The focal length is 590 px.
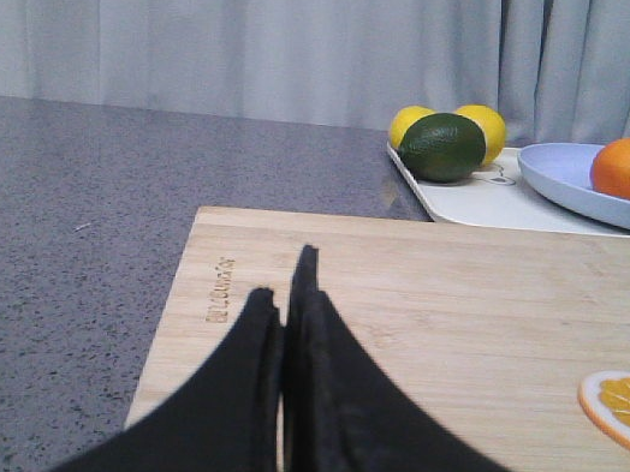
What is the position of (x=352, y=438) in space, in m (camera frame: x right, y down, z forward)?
(0.004, 0.023, 0.070)

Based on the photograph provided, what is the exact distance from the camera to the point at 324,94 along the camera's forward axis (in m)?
0.769

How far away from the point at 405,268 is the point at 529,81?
52.7cm

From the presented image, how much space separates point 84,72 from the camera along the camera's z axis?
734mm

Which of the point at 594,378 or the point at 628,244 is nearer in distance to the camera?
the point at 594,378

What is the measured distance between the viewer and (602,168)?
0.533 metres

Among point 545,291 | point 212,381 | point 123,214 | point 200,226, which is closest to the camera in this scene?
point 212,381

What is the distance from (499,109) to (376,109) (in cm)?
16.5

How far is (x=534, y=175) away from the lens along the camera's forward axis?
1.767 feet

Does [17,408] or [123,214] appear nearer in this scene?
[17,408]

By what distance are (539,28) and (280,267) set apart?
1.926ft

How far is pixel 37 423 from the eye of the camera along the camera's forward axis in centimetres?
23.1

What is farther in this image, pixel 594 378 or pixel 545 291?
pixel 545 291

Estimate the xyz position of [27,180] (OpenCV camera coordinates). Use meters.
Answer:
(-0.236, -0.045, 0.477)

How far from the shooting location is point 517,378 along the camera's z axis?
0.876 feet

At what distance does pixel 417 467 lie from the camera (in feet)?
0.213

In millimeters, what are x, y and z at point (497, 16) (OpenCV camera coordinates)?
(226, -273, 729)

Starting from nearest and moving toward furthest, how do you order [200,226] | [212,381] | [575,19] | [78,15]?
[212,381], [200,226], [78,15], [575,19]

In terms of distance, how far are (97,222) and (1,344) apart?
0.151m

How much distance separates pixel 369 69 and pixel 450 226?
0.388 metres

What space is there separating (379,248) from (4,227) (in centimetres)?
25.0

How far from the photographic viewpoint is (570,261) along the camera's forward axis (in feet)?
1.296

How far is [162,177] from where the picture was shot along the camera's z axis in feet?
1.713
